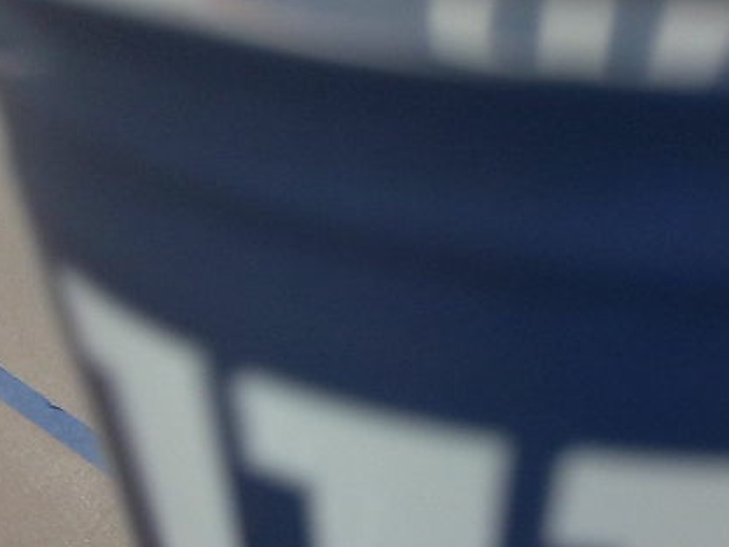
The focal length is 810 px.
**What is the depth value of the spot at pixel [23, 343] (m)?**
~0.316 m

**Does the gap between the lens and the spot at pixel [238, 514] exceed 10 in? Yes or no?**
No

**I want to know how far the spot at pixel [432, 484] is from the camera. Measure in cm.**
~14.8 cm

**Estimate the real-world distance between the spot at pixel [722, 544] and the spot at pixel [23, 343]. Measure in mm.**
~260 mm

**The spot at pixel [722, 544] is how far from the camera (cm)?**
~14.9 cm

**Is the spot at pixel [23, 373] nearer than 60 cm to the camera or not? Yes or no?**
Yes

